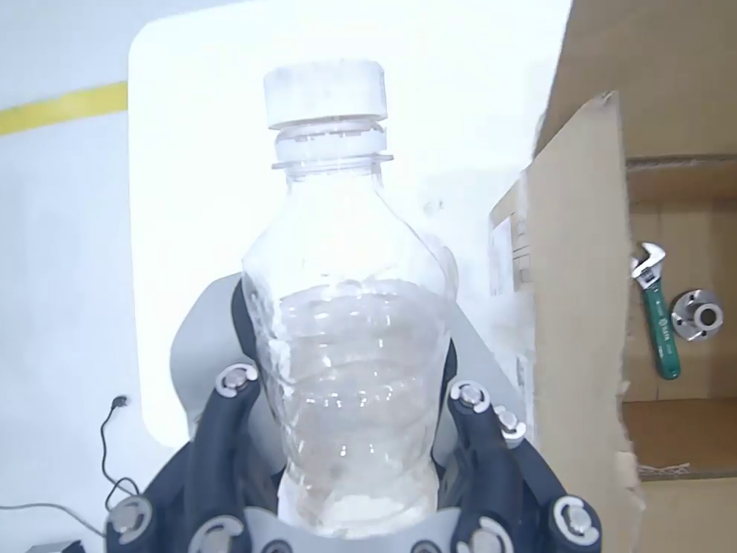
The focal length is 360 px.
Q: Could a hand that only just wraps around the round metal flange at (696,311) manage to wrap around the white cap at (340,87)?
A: yes
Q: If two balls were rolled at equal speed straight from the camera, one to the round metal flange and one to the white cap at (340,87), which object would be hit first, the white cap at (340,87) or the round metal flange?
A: the white cap
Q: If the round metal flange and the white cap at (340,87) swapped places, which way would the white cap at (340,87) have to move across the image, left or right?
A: right
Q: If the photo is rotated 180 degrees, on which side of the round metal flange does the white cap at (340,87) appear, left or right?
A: right
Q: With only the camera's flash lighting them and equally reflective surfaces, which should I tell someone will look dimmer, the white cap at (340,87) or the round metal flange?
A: the round metal flange
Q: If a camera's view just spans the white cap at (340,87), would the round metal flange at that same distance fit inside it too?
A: no
